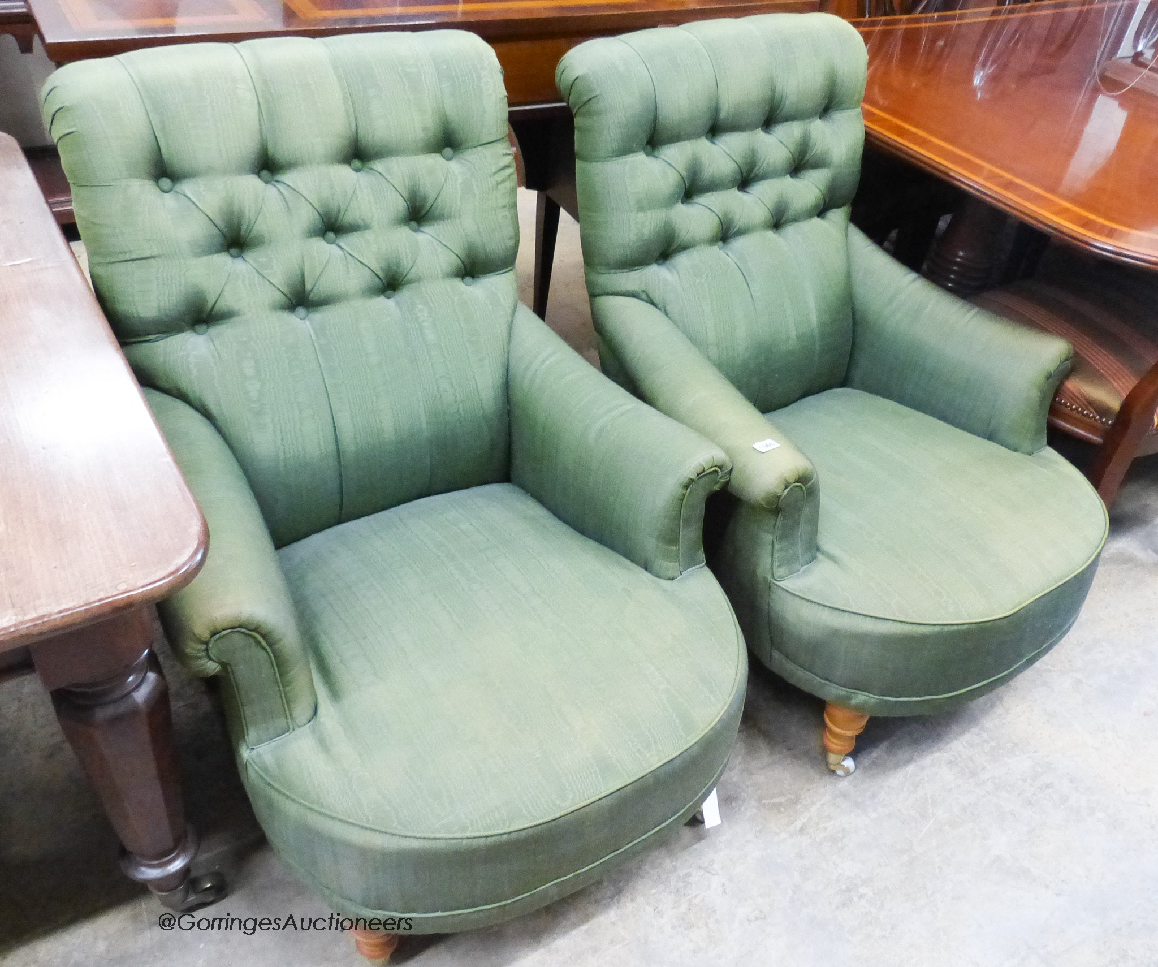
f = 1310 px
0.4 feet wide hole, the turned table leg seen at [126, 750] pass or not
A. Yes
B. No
A
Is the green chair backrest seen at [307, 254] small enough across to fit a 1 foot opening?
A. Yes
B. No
B
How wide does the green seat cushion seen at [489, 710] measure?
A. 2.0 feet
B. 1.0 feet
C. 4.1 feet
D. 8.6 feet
A
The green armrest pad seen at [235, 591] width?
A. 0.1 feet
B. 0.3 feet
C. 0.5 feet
C
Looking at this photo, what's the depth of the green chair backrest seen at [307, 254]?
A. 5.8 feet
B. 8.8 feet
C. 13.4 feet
A
